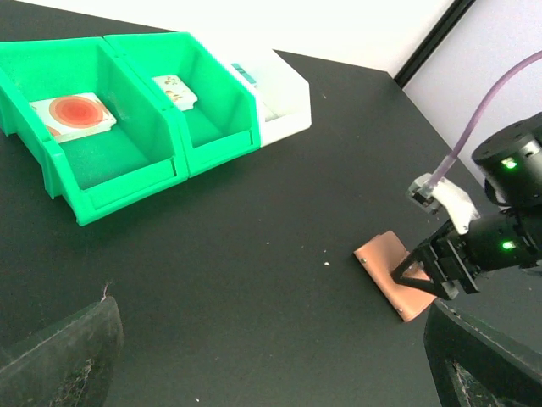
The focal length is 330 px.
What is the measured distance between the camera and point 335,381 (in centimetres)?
32.8

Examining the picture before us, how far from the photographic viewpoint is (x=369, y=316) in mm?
392

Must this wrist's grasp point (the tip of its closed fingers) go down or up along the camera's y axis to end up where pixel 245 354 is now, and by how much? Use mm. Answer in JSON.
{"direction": "down", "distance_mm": 105}

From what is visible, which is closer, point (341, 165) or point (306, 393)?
point (306, 393)

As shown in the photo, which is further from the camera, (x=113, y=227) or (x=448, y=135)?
(x=448, y=135)

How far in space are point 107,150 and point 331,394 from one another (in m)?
0.352

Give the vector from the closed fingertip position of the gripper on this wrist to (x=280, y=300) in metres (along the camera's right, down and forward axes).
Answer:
(0.009, 0.068, 0.261)

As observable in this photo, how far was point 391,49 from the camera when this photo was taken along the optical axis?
2.735ft

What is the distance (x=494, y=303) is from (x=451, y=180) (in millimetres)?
266

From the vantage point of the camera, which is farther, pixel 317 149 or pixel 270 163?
pixel 317 149

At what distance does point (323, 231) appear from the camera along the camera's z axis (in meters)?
0.443

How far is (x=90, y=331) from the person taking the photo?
0.261 feet

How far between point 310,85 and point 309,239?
1.240 feet

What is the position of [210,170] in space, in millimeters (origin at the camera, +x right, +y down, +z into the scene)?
(-79, -47, 427)

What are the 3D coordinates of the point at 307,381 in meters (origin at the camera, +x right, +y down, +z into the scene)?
(0.034, 0.169, 0.317)

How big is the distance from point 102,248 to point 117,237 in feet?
0.058

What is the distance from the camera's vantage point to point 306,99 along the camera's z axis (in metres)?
0.509

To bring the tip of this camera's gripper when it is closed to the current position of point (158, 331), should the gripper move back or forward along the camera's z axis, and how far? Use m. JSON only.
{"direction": "forward", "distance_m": 0.194}

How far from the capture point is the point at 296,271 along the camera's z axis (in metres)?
0.388

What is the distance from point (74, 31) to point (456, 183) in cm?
72.4

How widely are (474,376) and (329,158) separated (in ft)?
1.609

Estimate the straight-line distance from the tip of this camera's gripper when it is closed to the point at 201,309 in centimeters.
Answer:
24.1

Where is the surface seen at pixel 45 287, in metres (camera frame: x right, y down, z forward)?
(-0.189, 0.067, 0.275)

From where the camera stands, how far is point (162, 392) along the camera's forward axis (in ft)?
0.868

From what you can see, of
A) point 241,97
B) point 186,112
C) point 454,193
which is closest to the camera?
point 454,193

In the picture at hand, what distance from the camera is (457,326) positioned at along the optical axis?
79 mm

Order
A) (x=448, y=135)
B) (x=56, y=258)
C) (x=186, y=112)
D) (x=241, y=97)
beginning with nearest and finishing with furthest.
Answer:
(x=56, y=258) → (x=241, y=97) → (x=186, y=112) → (x=448, y=135)
